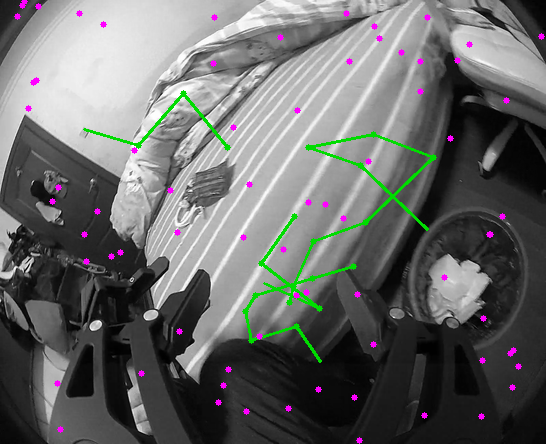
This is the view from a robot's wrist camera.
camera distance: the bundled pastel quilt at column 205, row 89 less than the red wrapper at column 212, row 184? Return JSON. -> {"result": false}
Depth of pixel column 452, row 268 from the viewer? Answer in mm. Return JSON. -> {"result_mm": 384}
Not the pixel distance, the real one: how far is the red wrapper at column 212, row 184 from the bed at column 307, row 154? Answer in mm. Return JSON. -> {"result_mm": 244}
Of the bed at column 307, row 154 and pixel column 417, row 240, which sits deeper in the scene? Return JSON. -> {"result": "pixel column 417, row 240"}
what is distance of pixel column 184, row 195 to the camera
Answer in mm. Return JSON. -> {"result_mm": 555}
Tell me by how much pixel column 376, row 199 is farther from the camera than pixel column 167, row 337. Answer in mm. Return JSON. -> {"result_mm": 255}
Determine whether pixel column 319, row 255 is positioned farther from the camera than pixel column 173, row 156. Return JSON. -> {"result": false}
